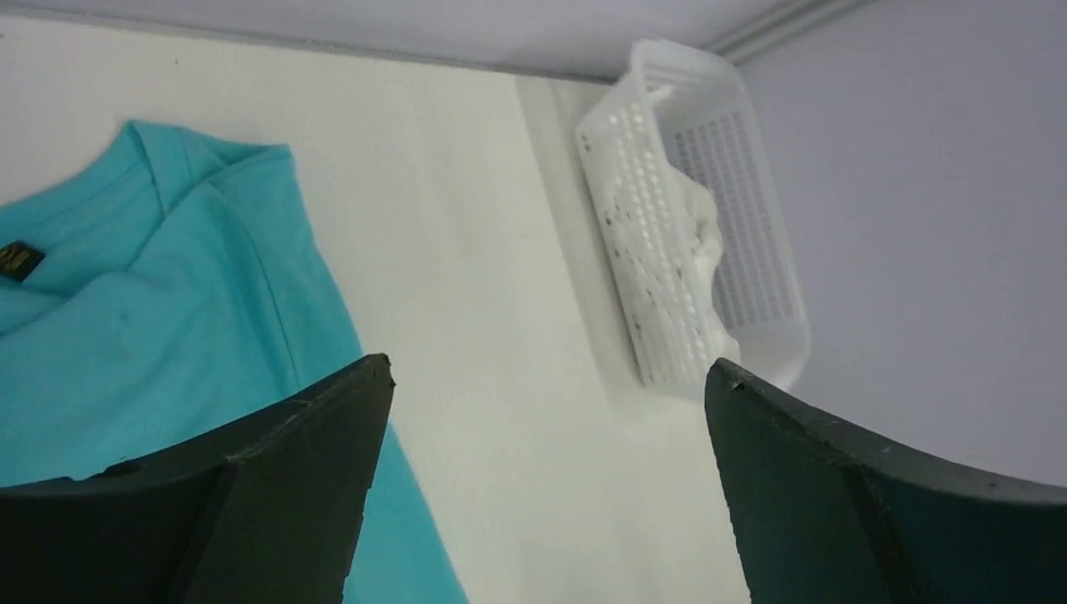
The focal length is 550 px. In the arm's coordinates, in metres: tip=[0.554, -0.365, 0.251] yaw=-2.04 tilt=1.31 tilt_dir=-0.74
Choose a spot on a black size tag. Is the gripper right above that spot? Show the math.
Black size tag: pixel (20, 257)
Going straight down, the gripper lands at: (270, 427)
Error right in the image ≈ -0.116 m
Error up in the image ≈ 0.062 m
Image right, in the arm's axes = (cos(yaw), sin(yaw)) = (cos(-2.04), sin(-2.04)) = (-0.452, -0.892)
Image up, in the arm's axes = (-sin(yaw), cos(yaw)) = (0.892, -0.452)
Move = error right × image right + error up × image up = -0.116 × (-0.452, -0.892) + 0.062 × (0.892, -0.452) = (0.108, 0.075) m
New position = tip + move = (0.554, -0.365) + (0.108, 0.075) = (0.662, -0.290) m
Length of the move = √(0.108² + 0.075²) = 0.131 m
Lined up (within 0.02 m)? 0.131 ≥ 0.02, so no
